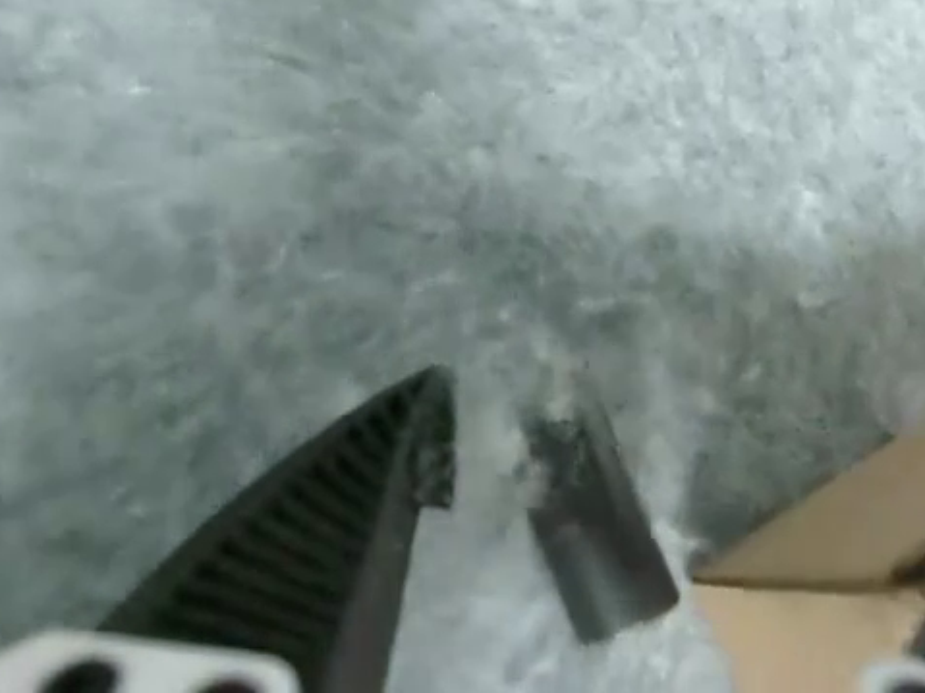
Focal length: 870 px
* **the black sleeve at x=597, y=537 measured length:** 35 mm
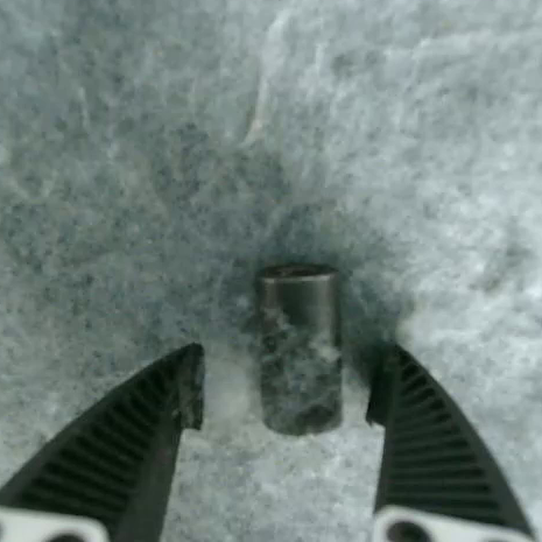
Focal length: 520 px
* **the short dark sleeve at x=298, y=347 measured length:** 37 mm
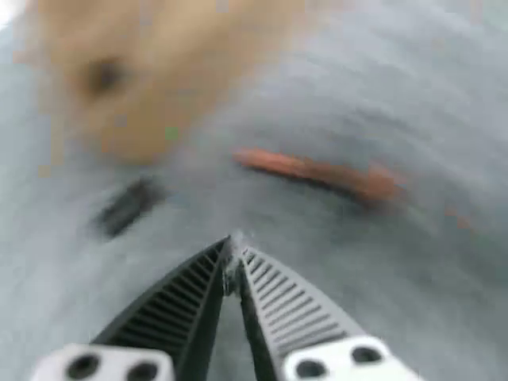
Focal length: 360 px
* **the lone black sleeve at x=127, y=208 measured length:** 46 mm
